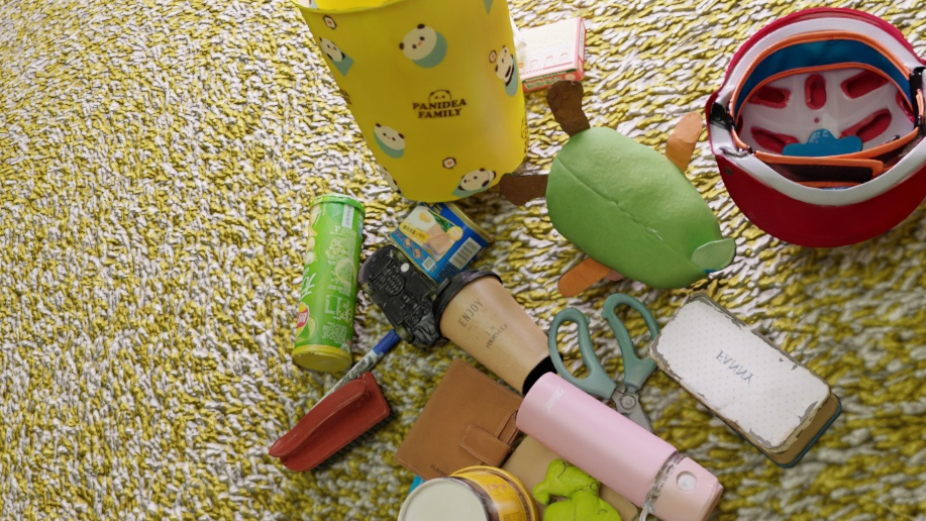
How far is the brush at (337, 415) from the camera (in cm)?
105.8
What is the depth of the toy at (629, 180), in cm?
93.0
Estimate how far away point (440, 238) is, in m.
1.065
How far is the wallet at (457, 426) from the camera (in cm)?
98.2
